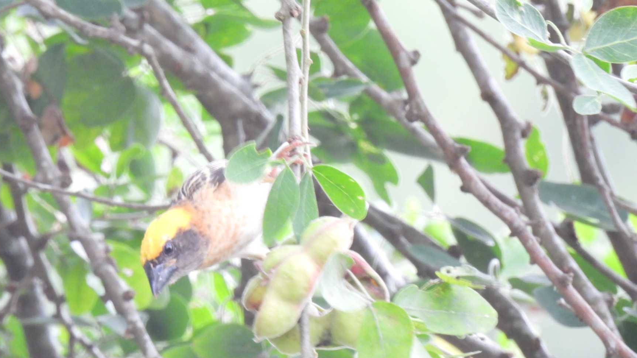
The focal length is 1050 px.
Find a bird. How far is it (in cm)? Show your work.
Pixel: (208, 223)
Edge pixels: (146, 273), (301, 143)
Size in the image = √((301 − 146)² + (273 − 143)²) = 202 px
Real size ≈ 11.6 cm
Distance from the camera = focal length × real size ÷ size in the image = 1050 × 11.6 ÷ 202 = 60.3 cm
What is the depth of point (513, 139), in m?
0.64
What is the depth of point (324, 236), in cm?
43.2
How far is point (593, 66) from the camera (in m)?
0.45
